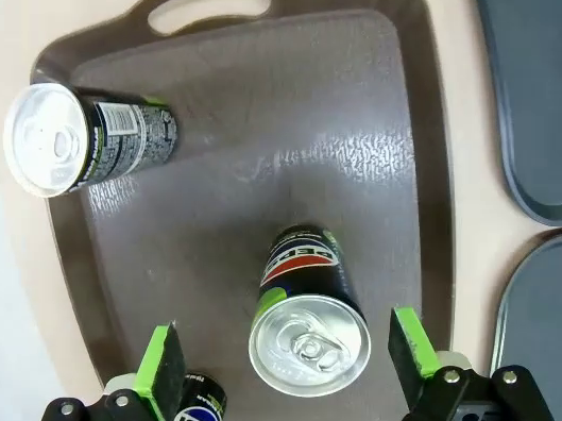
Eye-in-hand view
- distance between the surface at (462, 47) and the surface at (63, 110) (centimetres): 25
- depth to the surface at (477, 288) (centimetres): 27
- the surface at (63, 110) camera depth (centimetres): 14
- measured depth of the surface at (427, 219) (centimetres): 25
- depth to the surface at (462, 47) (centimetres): 23
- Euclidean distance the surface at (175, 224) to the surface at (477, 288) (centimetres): 23
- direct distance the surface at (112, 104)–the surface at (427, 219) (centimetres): 21
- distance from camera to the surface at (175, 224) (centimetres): 27
